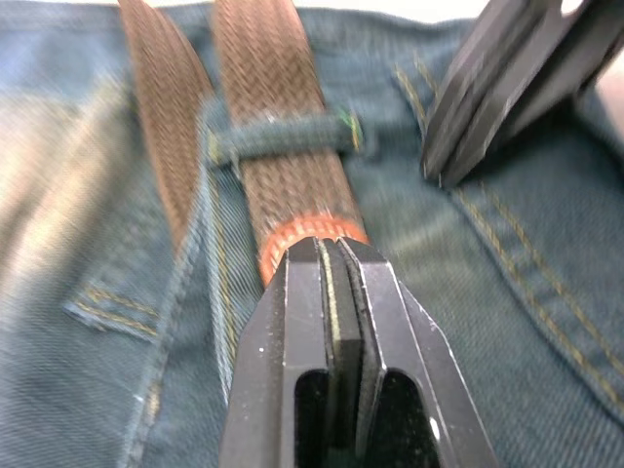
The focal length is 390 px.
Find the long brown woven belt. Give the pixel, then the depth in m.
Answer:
(268, 73), 0.133 m

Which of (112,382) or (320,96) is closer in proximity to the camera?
(112,382)

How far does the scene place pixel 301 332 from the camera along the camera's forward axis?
2.39 inches

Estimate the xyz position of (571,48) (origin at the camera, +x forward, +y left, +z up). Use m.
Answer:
(0.100, -0.069, 0.049)

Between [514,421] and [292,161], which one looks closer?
[514,421]

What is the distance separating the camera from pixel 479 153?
0.362ft

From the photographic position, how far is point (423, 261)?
0.348 feet

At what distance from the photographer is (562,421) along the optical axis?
0.082m

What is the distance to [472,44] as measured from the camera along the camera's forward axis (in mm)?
108

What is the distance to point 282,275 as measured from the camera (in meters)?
0.072

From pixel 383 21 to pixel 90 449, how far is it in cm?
17.2

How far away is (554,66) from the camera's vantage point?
102mm

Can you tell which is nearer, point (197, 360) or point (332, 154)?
point (197, 360)

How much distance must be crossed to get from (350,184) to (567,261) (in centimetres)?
6.4

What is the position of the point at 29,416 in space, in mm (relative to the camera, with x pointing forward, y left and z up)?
(84, 63, -41)

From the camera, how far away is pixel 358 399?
0.062 m

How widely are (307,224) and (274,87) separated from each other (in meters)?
0.055

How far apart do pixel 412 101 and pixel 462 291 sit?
0.217ft
